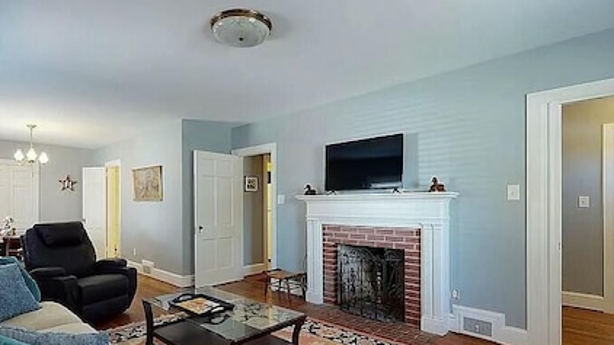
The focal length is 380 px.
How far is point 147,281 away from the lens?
507 centimetres

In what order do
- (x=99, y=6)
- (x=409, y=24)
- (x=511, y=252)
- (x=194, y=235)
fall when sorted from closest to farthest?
(x=99, y=6), (x=409, y=24), (x=511, y=252), (x=194, y=235)

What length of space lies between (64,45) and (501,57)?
11.0 ft

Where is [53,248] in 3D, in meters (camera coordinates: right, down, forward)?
(-2.62, 0.78, 3.55)

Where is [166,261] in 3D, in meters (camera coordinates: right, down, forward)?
(-2.05, 1.29, 5.17)

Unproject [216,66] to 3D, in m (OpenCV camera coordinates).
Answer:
(-0.78, -0.88, 3.17)

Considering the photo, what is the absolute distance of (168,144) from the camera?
524 cm

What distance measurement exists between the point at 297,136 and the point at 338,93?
863 mm

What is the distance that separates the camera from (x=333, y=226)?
4.12 metres

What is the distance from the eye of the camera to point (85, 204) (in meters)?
6.68

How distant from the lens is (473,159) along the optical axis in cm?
339

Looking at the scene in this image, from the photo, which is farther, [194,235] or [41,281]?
[194,235]

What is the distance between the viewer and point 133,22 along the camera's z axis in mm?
2353

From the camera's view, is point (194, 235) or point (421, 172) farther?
point (194, 235)

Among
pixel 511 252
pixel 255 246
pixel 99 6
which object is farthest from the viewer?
pixel 255 246

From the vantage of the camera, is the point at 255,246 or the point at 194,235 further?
the point at 255,246

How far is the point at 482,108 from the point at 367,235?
59.5 inches

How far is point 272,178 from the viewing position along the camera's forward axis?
498 centimetres

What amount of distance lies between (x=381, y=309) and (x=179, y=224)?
2.84 meters

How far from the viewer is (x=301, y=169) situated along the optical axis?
4.68 m

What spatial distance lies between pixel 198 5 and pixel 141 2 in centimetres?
32

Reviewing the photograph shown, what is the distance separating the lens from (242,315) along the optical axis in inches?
95.7

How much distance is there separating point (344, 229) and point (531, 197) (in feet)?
5.53
